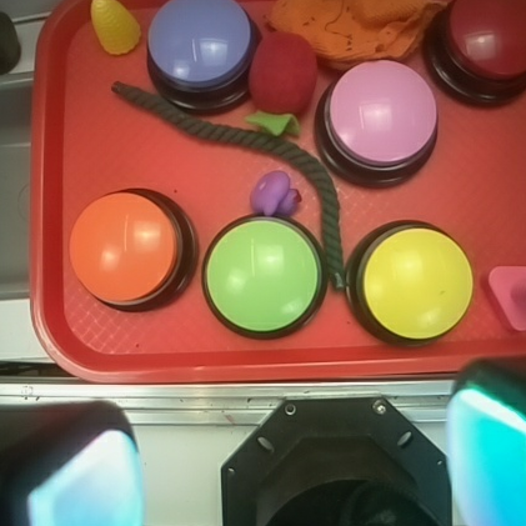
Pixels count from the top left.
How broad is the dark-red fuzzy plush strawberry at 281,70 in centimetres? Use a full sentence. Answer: The dark-red fuzzy plush strawberry at 281,70 is approximately 4.3 cm in width.
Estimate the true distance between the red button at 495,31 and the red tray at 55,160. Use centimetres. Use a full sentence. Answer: The actual distance between the red button at 495,31 and the red tray at 55,160 is close to 32.2 cm.
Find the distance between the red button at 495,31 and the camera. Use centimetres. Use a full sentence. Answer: The camera is separated from the red button at 495,31 by 26.6 cm.
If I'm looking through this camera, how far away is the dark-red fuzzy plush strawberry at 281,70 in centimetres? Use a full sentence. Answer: The dark-red fuzzy plush strawberry at 281,70 lies at roughly 25.9 cm from the camera.
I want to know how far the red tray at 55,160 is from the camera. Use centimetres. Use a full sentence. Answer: The photo places the red tray at 55,160 at a depth of 29.2 cm.
